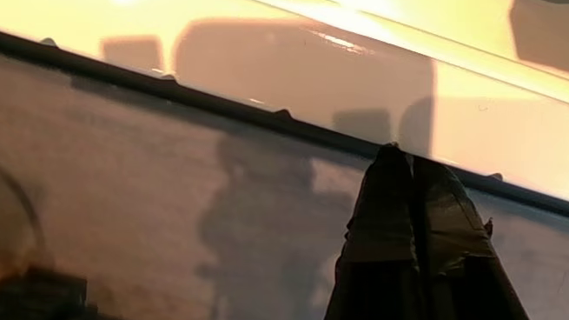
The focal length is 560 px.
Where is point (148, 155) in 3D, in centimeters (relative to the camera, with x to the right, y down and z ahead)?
(-12.0, -0.4, 52.5)

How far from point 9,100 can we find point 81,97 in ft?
0.196

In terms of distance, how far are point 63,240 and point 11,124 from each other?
0.365 feet

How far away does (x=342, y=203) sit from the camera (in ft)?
1.741

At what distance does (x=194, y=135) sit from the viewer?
1.715 ft

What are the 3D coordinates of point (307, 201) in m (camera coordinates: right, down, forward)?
(0.023, 0.039, 0.528)

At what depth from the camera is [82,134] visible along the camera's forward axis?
52.4cm

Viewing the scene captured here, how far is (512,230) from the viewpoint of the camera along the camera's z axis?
0.526 m

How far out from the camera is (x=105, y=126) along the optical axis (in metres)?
0.523

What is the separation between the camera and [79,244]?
21.16 inches

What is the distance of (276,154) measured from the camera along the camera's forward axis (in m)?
0.524

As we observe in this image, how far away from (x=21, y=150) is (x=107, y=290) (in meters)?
0.147

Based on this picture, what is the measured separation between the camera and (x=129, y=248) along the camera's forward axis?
53.7cm

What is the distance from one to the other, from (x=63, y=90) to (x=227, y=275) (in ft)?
0.720

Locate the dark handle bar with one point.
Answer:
(146, 87)
